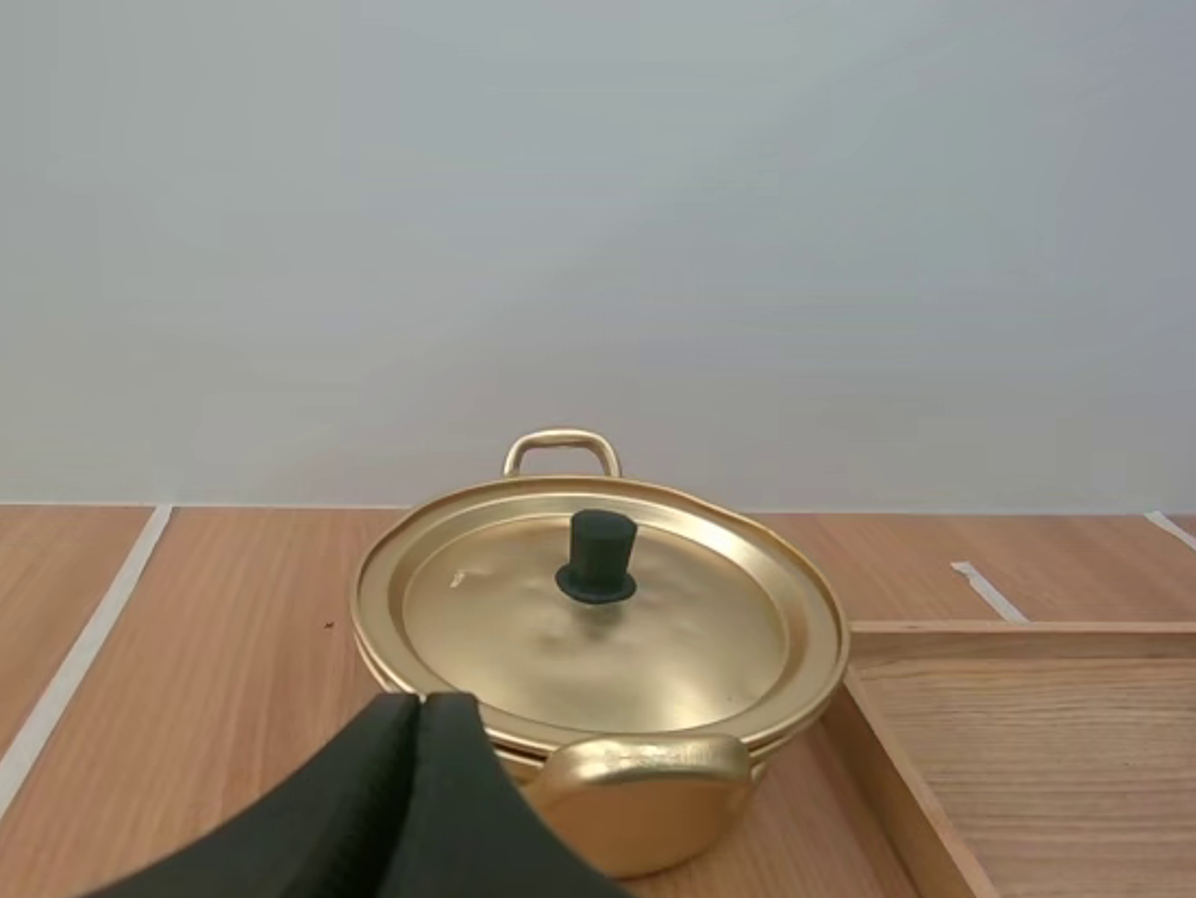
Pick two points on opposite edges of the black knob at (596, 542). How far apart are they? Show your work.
True size ≈ 3.2 cm
Endpoints: (596, 509), (596, 603)
Size in pixels = 603 - 509 = 94 px
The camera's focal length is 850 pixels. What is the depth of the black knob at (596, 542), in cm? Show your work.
Depth = focal length × true size / size in pixels = 850 × 3.2 / 94 = 28.9 cm
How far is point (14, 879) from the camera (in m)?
0.272
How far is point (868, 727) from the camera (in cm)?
32.1
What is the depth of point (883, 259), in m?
0.452
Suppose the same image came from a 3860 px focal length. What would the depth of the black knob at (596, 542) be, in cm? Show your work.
Depth = focal length × true size / size in pixels = 3860 × 3.2 / 94 = 131.4 cm
